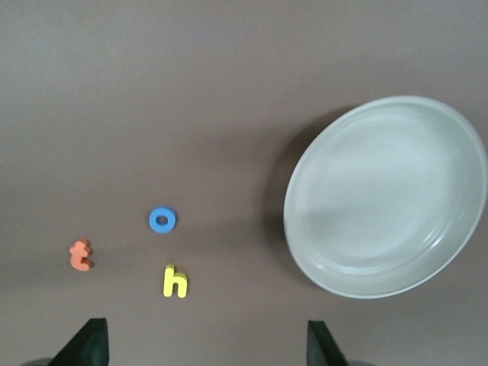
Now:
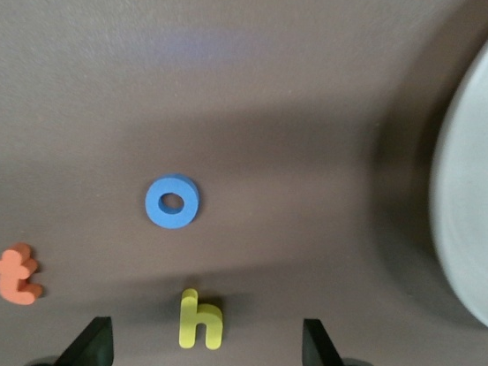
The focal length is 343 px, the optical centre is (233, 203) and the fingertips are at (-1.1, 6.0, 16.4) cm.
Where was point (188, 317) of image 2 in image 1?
[168, 279]
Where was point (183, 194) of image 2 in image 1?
[168, 216]
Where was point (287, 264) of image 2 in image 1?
[220, 250]
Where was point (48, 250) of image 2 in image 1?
[97, 241]
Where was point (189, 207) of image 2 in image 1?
[170, 223]
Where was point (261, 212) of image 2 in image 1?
[207, 225]
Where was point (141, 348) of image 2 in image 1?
[143, 296]
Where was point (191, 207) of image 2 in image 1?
[171, 223]
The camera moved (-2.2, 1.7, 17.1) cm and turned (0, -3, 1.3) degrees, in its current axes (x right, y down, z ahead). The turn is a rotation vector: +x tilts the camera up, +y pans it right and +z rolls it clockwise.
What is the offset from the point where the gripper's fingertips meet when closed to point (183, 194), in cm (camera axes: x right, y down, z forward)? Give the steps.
In image 1: (168, 216)
Lens distortion: small
With the camera's turn undone = (168, 216) rotated by (0, 3, -1.3) degrees = (187, 217)
Shift in y = 217 - 194 = 23 px
Pixels from centre = 217 - 203 = 14 px
Depth = (focal length * move down - pixels from centre * move ahead) / shift = (343 * 1.7 - 14 * 17.1) / 23 = (583.1 - 239.4) / 23 = 343.7 / 23 = 14.9 cm
Right of the camera = (x - centre x) * depth / focal length = (183 - 233) * 14.9 / 343 = -2.2 cm
Down from the camera = (y - centre y) * depth / focal length = (194 - 203) * 14.9 / 343 = -0.4 cm
From the fingertips = (right, down, depth) - fingertips = (-2.2, -0.4, 14.9) - (-1.1, 6.0, 16.4) = (-1.1, -6.4, -1.5) cm
Between the fingers? no
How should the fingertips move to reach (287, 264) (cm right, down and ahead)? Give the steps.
In image 1: (220, 250)
Lens distortion: small
With the camera's turn undone = (220, 250) rotated by (0, 3, -1.3) degrees = (239, 250)
Shift in x = 239 - 287 = -48 px
Pixels from centre = 239 - 233 = 6 px
Depth = (focal length * move right - pixels from centre * move ahead) / shift = (343 * (-2.2) - 6 * 17.1) / (-48) = (-754.6 - 102.6) / (-48) = -857.2 / (-48) = 17.9 cm
Right of the camera = (x - centre x) * depth / focal length = (287 - 233) * 17.9 / 343 = 2.8 cm
Down from the camera = (y - centre y) * depth / focal length = (264 - 203) * 17.9 / 343 = 3.2 cm
From the fingertips = (right, down, depth) - fingertips = (2.8, 3.2, 17.9) - (-1.1, 6.0, 16.4) = (3.9, -2.8, 1.5) cm
Between the fingers? no
